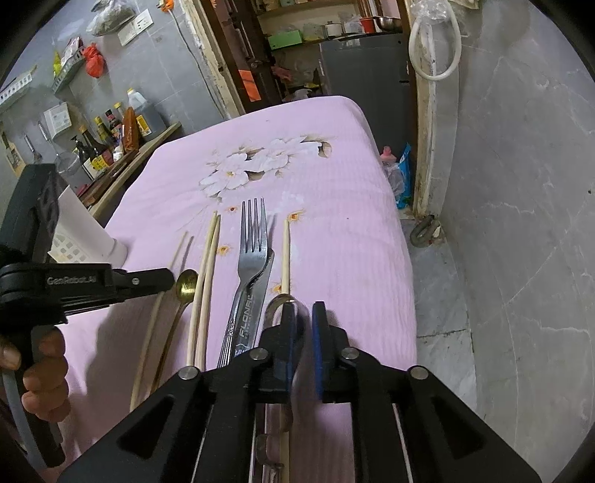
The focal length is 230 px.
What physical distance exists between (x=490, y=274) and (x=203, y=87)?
3.872 feet

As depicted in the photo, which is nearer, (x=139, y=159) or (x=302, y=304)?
(x=302, y=304)

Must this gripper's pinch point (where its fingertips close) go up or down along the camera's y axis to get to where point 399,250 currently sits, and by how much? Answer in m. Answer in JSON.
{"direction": "up", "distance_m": 0.037}

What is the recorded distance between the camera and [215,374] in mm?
69

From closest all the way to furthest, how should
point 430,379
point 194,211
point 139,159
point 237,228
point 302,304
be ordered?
point 430,379 → point 302,304 → point 237,228 → point 194,211 → point 139,159

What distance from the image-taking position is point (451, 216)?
33.54 inches

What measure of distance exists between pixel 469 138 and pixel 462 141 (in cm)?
6.5

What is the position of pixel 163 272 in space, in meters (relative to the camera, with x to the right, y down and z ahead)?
(-0.110, 0.017, 0.162)

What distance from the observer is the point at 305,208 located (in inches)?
7.65

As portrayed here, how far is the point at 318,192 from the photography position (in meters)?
0.204

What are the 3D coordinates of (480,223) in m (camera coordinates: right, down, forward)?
(0.623, -0.094, 0.598)

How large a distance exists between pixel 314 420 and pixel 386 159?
126.8 centimetres

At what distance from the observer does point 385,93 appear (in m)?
0.878

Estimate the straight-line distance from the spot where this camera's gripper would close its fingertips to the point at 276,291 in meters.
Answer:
0.029

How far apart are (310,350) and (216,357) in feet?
0.206

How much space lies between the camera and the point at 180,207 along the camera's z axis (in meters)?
0.266

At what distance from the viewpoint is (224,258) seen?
18.4 centimetres

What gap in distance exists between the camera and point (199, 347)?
138mm

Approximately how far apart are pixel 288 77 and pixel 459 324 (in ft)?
6.379

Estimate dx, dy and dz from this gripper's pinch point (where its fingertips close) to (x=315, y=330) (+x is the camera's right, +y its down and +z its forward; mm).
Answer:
(6, -1, -32)

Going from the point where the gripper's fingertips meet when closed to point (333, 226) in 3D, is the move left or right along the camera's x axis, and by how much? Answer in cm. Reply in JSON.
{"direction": "right", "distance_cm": 2.5}

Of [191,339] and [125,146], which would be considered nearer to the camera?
[191,339]

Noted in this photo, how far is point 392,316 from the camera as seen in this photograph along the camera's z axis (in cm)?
12.6

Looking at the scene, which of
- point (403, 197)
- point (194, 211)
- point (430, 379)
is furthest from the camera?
point (403, 197)

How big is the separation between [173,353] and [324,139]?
0.288 metres

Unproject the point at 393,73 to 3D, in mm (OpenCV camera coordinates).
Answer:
(456, -859, 786)

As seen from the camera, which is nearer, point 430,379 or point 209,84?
point 430,379
